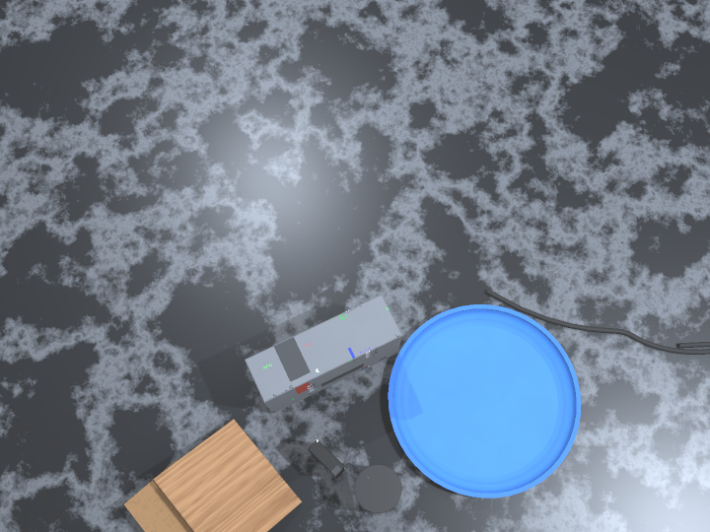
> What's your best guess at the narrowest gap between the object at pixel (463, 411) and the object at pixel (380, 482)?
20 mm
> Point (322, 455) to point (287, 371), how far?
80 mm
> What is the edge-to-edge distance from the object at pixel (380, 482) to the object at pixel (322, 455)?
14 mm
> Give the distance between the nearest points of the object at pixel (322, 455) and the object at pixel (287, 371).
44 mm
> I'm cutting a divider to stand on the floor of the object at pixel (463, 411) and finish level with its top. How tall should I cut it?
10 mm
